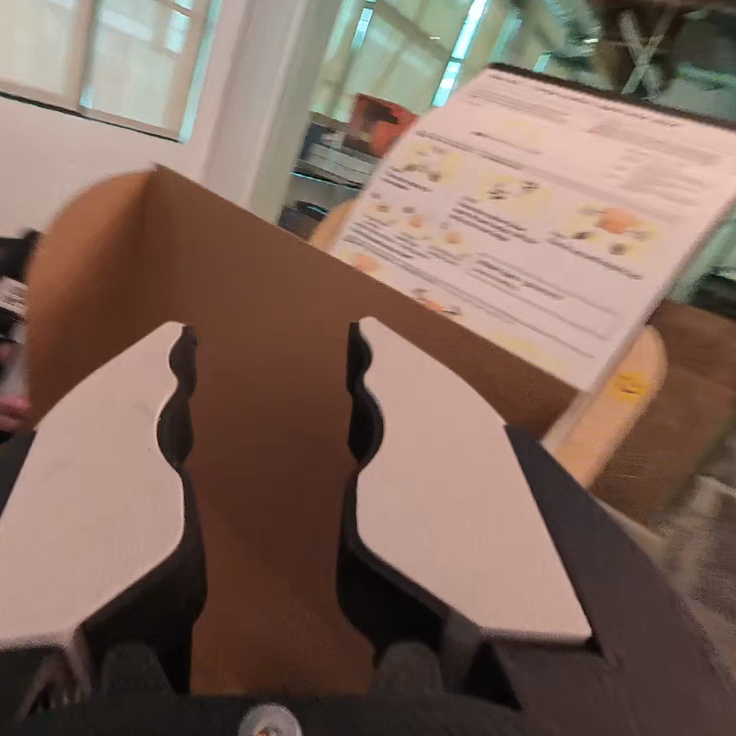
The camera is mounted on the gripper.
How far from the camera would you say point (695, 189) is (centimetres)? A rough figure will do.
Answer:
about 50 cm
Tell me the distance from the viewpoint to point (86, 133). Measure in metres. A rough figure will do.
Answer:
about 2.80 m
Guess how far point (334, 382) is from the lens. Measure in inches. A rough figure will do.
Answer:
about 12 in
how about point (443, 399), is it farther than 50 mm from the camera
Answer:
yes
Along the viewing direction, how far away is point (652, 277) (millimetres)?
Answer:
about 463 mm
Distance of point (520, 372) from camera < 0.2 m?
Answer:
no
